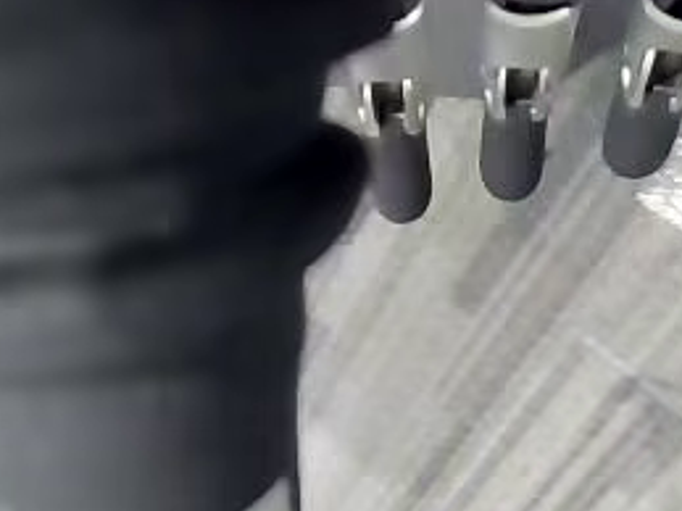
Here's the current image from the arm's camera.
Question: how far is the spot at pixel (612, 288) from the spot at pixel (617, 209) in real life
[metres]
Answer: My estimate is 0.062 m.

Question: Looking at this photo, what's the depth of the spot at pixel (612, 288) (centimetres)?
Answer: The camera is 58.7 cm from the spot at pixel (612, 288).

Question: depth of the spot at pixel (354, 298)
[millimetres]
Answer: Estimated at 709 mm.

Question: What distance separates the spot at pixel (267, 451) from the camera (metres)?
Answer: Its depth is about 0.062 m.

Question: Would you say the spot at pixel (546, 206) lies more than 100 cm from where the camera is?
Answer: no

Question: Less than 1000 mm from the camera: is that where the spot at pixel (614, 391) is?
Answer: yes

